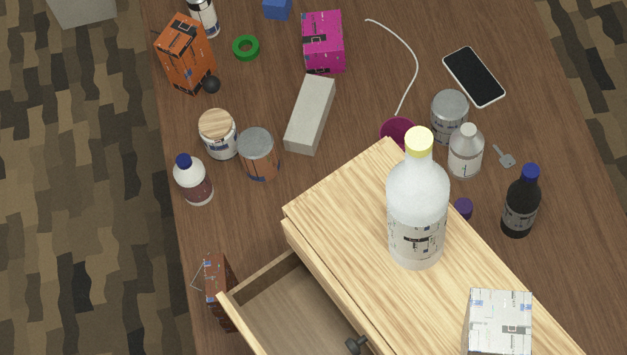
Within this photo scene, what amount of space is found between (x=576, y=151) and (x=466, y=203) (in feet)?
0.850

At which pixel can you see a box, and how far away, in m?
(323, 42), 1.804 m

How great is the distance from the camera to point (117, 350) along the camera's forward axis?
2.573 m

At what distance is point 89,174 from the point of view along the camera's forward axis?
9.358 feet

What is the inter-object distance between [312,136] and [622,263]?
642 mm

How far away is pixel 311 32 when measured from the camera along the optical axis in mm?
1817

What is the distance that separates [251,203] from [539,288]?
582 millimetres

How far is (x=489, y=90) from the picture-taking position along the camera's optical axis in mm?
1803

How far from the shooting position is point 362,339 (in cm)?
118.6

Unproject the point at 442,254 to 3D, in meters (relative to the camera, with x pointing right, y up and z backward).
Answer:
(0.176, -0.105, -1.183)

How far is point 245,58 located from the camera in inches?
74.48

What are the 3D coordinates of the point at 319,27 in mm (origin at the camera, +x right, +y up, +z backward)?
(13, 314, -1821)

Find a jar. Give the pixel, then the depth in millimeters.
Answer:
(219, 134), 1705 millimeters

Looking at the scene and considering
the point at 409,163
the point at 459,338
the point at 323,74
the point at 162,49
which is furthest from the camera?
the point at 323,74

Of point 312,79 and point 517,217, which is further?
point 312,79

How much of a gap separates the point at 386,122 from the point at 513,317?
2.637 feet

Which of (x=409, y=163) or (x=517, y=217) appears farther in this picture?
(x=517, y=217)

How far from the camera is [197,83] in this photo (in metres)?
1.857

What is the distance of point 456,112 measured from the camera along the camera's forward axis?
1671 millimetres
